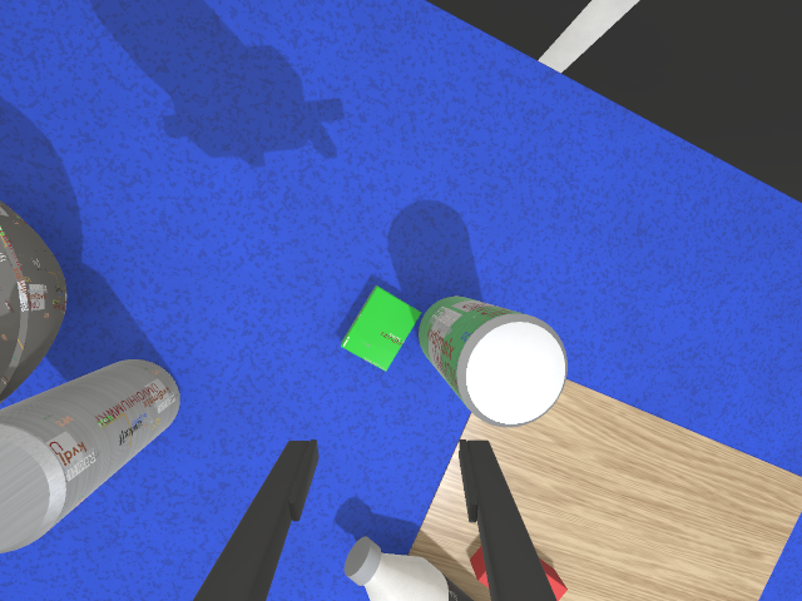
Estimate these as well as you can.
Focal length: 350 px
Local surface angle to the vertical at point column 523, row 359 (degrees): 90 degrees
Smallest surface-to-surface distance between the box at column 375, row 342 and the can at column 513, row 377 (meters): 0.005 m
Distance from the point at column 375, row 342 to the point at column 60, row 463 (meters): 0.192 m
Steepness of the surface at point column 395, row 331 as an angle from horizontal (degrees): 0 degrees
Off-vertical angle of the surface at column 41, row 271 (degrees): 19 degrees
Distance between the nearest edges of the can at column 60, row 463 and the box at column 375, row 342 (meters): 0.134 m
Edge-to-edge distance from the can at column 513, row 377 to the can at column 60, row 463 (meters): 0.201 m
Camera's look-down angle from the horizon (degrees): 80 degrees
